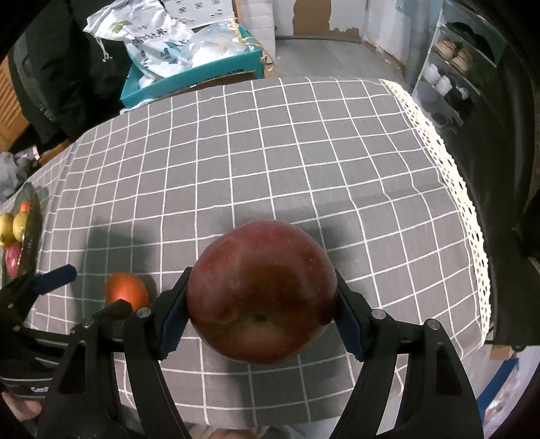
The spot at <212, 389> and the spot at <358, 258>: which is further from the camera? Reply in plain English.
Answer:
Looks like the spot at <358, 258>.
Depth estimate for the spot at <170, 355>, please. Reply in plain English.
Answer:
Close to 14.6 cm.
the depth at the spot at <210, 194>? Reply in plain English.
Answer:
I'd estimate 22.3 cm.
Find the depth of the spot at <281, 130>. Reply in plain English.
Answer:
24.3 cm, roughly.
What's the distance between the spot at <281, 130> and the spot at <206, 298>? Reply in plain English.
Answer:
22.2 cm
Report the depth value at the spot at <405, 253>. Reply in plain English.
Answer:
Close to 16.8 cm.
